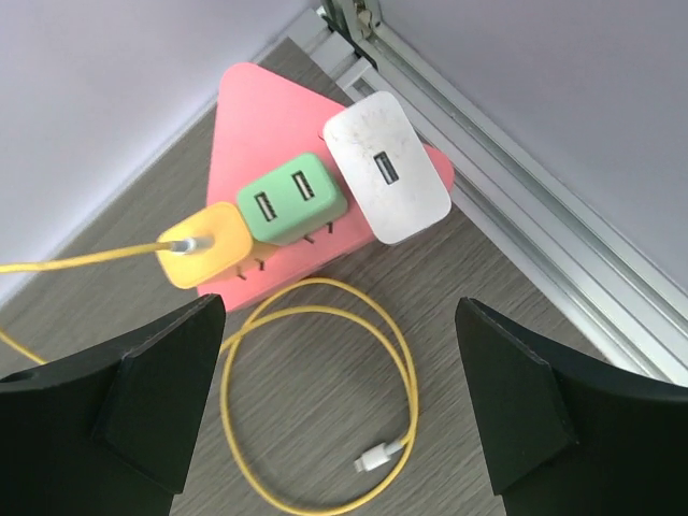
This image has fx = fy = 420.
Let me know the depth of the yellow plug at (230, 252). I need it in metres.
0.180 m

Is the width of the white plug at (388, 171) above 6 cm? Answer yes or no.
no

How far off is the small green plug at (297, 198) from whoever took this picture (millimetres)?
172 mm

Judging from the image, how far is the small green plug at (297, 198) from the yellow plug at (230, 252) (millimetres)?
38 mm

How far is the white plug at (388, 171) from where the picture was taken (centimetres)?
15.9 cm

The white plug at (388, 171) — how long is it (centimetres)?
5.4 cm

